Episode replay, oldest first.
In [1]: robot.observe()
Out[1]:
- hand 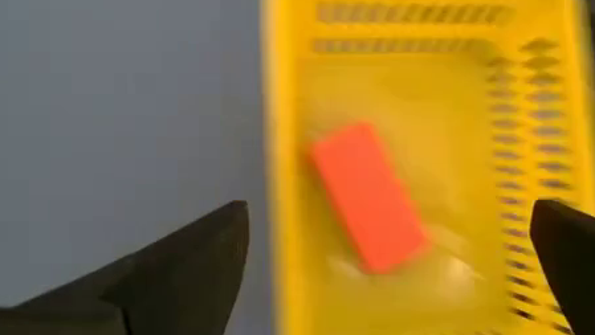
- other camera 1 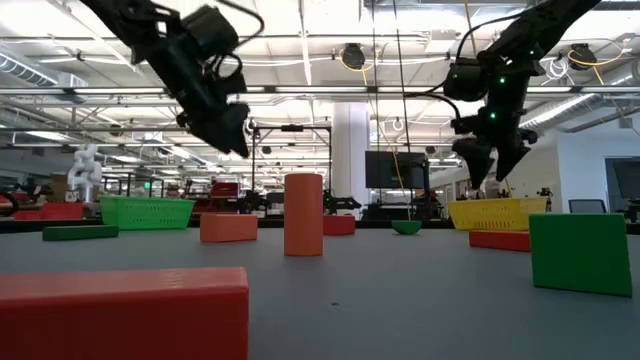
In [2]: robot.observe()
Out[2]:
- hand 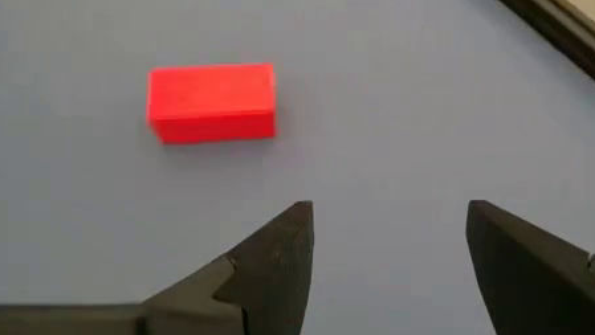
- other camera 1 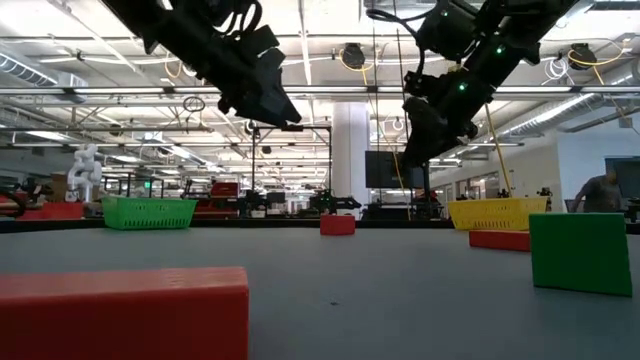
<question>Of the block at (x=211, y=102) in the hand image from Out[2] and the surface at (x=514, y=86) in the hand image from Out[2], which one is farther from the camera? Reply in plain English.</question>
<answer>Of the surface at (x=514, y=86) in the hand image from Out[2] and the block at (x=211, y=102) in the hand image from Out[2], the one sitting further away is the surface at (x=514, y=86) in the hand image from Out[2].</answer>
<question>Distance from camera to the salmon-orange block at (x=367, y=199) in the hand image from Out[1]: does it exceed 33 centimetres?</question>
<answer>no</answer>
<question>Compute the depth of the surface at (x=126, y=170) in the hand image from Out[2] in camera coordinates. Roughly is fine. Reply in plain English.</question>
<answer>The picture puts the surface at (x=126, y=170) in the hand image from Out[2] at a depth of 23 centimetres.</answer>
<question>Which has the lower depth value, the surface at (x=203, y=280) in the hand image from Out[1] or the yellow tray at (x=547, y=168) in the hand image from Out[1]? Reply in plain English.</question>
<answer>Between the surface at (x=203, y=280) in the hand image from Out[1] and the yellow tray at (x=547, y=168) in the hand image from Out[1], the one closer to the camera is the surface at (x=203, y=280) in the hand image from Out[1].</answer>
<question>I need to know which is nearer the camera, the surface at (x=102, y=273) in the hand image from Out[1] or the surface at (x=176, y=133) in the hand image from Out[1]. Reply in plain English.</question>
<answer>Of the two, the surface at (x=102, y=273) in the hand image from Out[1] and the surface at (x=176, y=133) in the hand image from Out[1], the one nearest the camera is the surface at (x=102, y=273) in the hand image from Out[1].</answer>
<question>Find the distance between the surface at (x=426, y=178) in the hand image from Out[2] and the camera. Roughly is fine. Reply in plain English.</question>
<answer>Measured from the camera, the surface at (x=426, y=178) in the hand image from Out[2] is 23 centimetres away.</answer>
